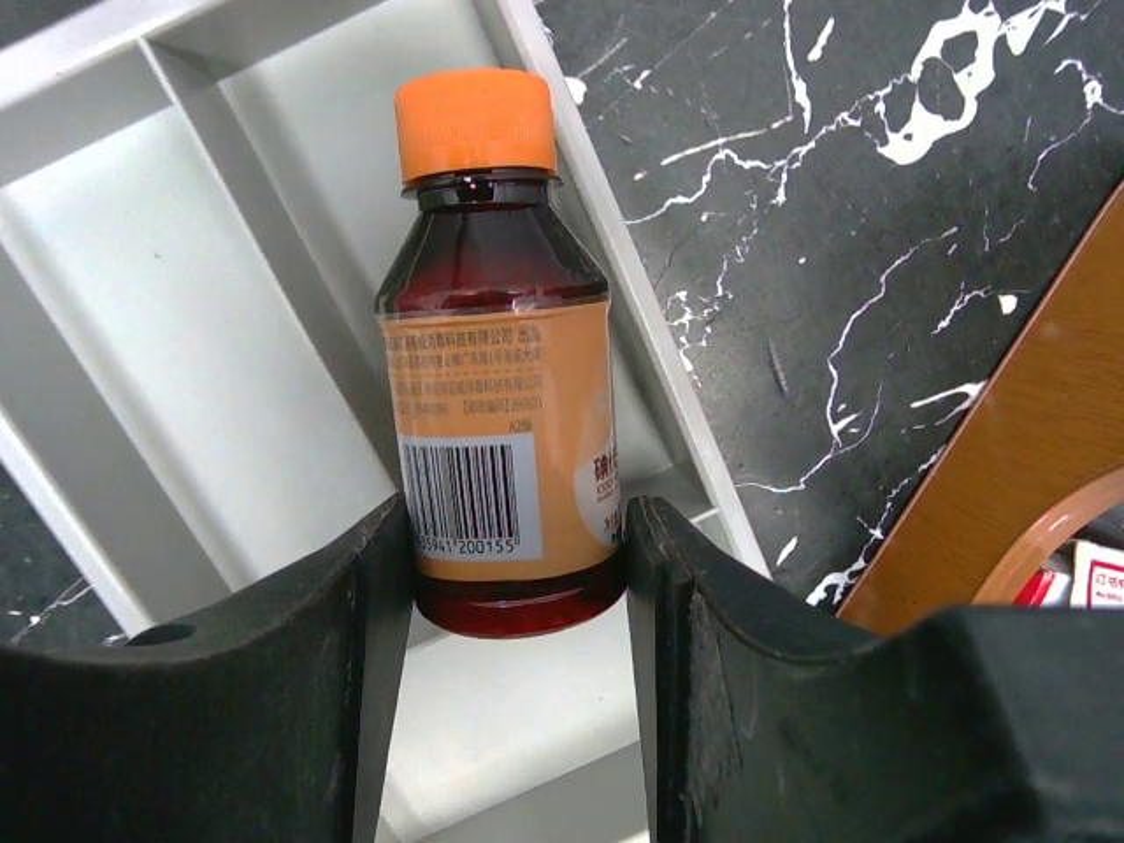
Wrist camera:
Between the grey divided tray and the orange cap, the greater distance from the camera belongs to the grey divided tray.
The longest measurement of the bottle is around 4 inches.
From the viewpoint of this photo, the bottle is 4 inches away.
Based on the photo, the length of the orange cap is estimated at 1 inch.
